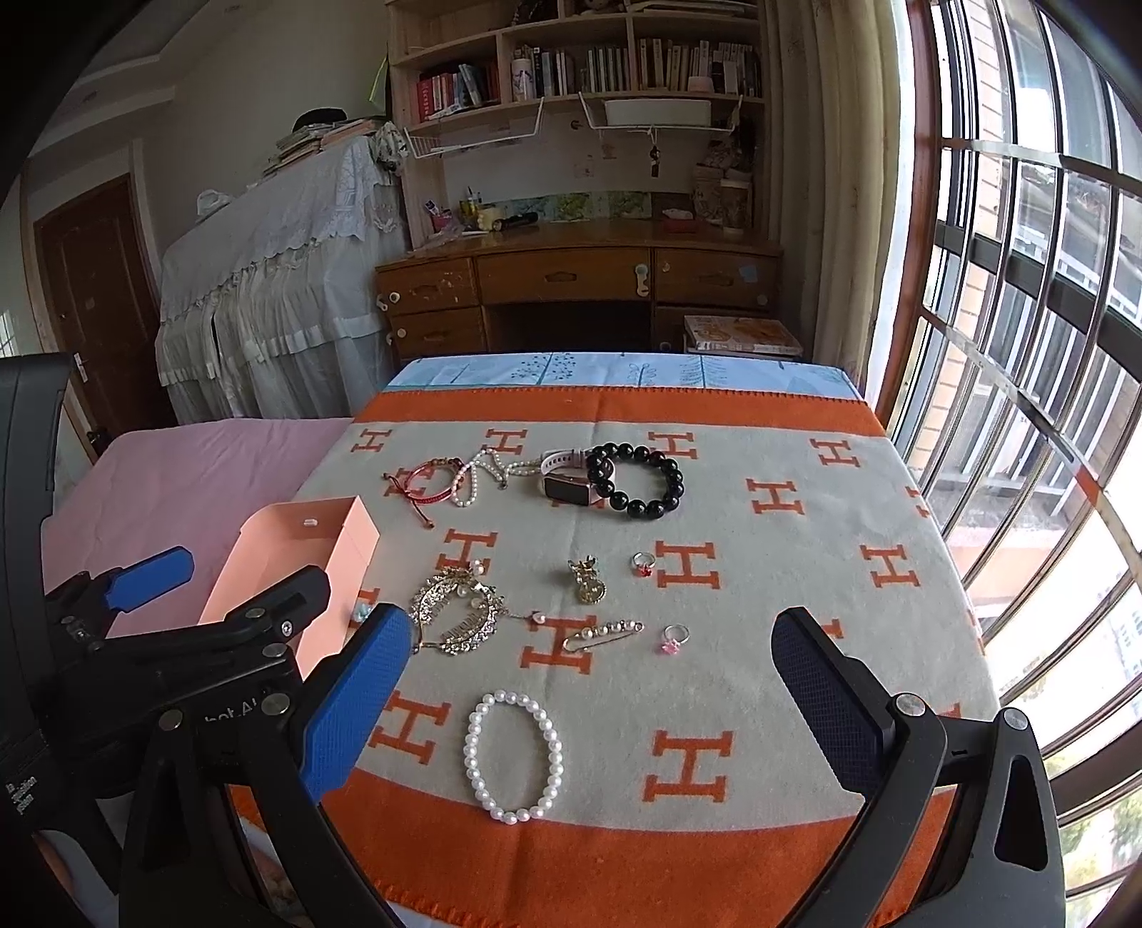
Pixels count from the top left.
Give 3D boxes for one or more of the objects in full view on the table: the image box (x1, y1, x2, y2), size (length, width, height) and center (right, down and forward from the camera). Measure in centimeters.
black bead bracelet: [586, 443, 684, 519]; [8.4, 7.9, 2.3]; [5.4, 1.0, 37.1] cm

